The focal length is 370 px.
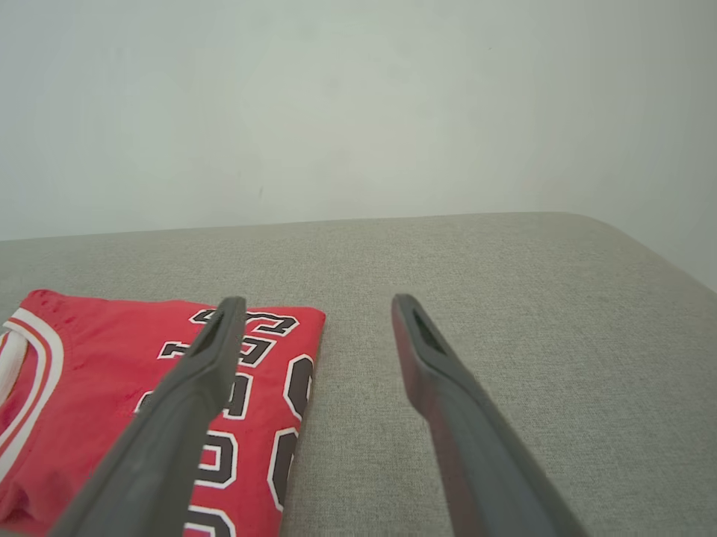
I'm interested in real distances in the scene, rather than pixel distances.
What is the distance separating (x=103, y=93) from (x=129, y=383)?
23.43 inches

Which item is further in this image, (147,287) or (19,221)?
(19,221)

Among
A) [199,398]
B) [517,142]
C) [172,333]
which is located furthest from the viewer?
[517,142]

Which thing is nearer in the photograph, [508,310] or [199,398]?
[199,398]

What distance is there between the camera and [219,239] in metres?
0.442

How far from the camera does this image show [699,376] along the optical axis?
237 millimetres

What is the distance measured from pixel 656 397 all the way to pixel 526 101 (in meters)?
0.513

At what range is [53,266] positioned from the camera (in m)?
0.384

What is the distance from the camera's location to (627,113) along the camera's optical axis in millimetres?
610

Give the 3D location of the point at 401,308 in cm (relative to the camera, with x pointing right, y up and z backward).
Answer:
(1.2, -1.1, -10.4)

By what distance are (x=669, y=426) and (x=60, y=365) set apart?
0.361m

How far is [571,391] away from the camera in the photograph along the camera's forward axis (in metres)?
0.226

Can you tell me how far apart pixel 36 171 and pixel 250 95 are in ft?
1.416

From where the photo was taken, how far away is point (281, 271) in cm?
35.3

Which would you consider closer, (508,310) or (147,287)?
(508,310)

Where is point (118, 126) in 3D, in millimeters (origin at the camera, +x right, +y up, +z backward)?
(-406, 242, -601)

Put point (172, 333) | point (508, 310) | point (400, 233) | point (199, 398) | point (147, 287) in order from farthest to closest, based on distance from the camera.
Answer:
point (400, 233)
point (147, 287)
point (508, 310)
point (172, 333)
point (199, 398)

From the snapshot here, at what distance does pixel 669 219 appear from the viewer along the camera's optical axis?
2.252 feet

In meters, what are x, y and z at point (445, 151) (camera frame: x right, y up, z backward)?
(0.142, 0.194, -0.631)

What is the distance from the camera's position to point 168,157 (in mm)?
625

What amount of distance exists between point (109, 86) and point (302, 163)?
0.333 metres

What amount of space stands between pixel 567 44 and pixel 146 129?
0.669 meters

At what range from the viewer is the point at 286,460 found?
175mm
